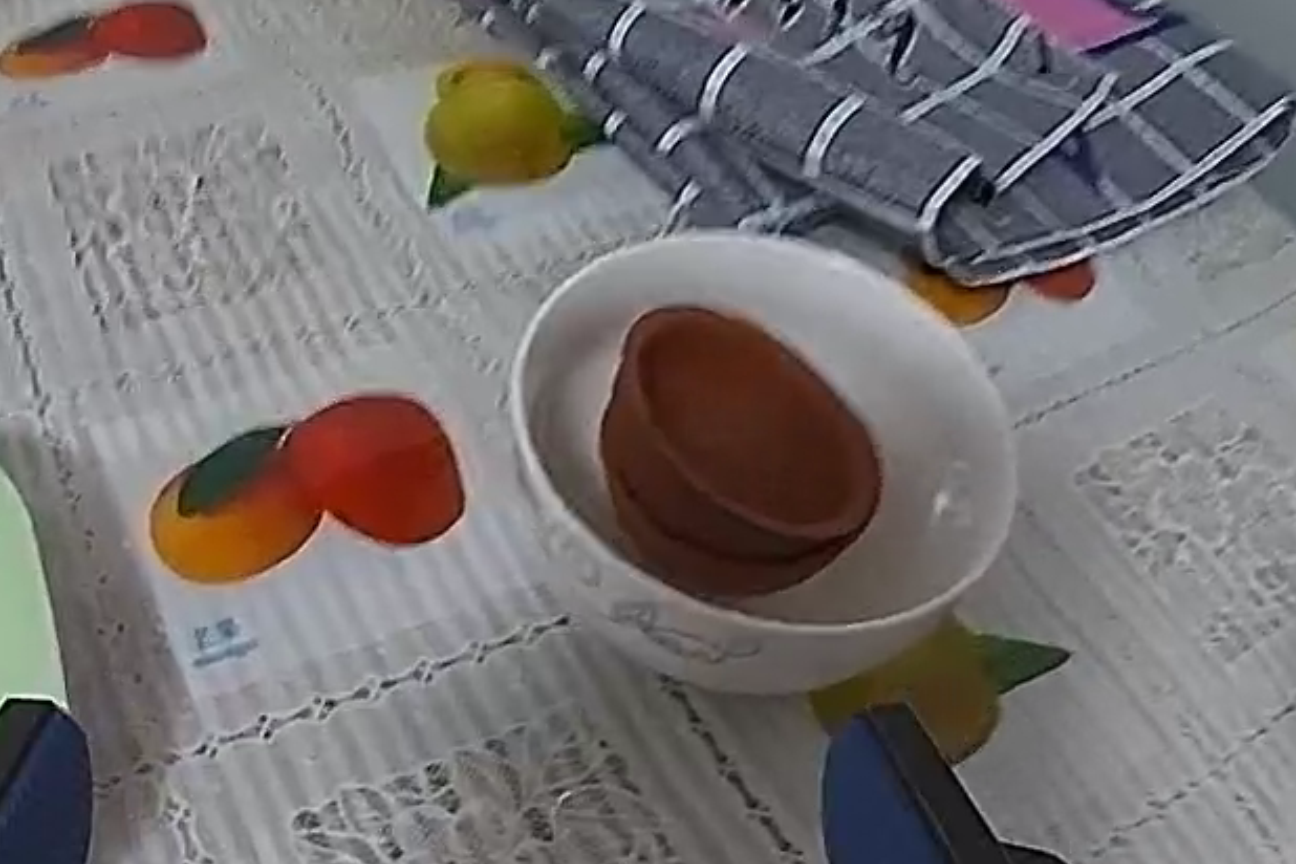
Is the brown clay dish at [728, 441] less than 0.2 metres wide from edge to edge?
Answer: Yes.
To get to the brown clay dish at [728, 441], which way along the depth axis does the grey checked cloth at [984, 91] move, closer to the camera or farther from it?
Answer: closer
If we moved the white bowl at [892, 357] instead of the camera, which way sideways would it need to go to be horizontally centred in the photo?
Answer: left
